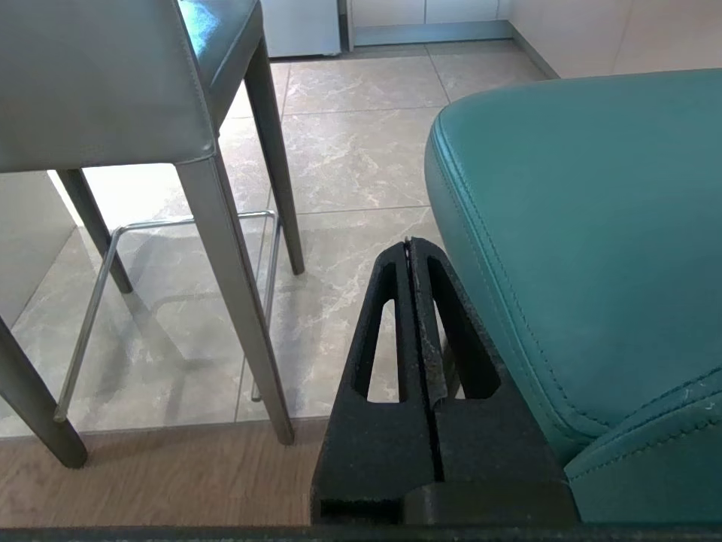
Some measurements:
Operator: Along the viewing direction, how far away is the point at (301, 80)? Use millimetres. A rough figure will do. Digits only.
Robot: 1915
Operator: Say whether the point at (719, 297) sits closer to the lens than the point at (368, 159) does. (yes/no)
Robot: yes
Operator: Any idea how far the point at (368, 159) is from the point at (389, 71)? Use millimetres. A rough figure will do. Digits only.
Robot: 687
Operator: What is the distance between the camera and the point at (389, 71)? Use millimetres. A rough figure will do. Digits only.
Robot: 1953
Operator: Could you check if the point at (473, 197) is closer to the camera than 400 millimetres? (yes/no)
Robot: yes
Operator: What's nearer the camera in this picture, the point at (627, 113) or the point at (283, 294)?
Robot: point at (627, 113)
Operator: Compute the norm of the vector from the point at (301, 80) to the point at (473, 197). Use millimetres. A rough figure will do. Digits only.
Robot: 1805
